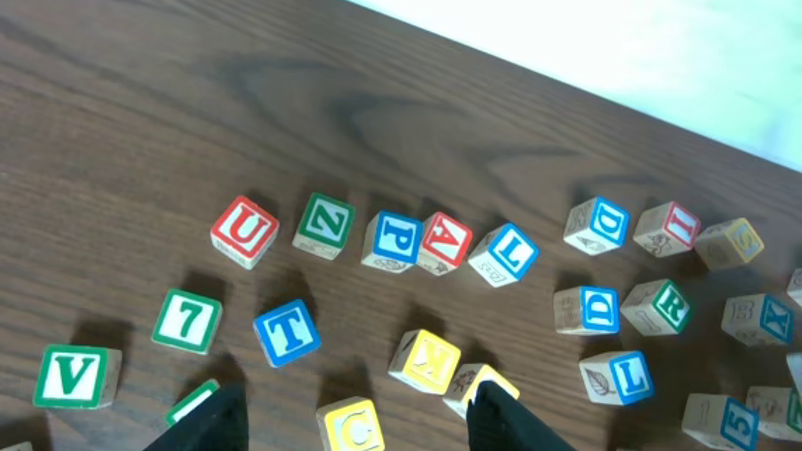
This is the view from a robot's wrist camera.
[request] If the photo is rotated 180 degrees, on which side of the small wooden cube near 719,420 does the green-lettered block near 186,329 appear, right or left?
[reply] right
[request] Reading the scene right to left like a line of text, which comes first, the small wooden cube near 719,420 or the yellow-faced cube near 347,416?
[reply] the small wooden cube
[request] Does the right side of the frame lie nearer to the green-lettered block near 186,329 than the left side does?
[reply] no
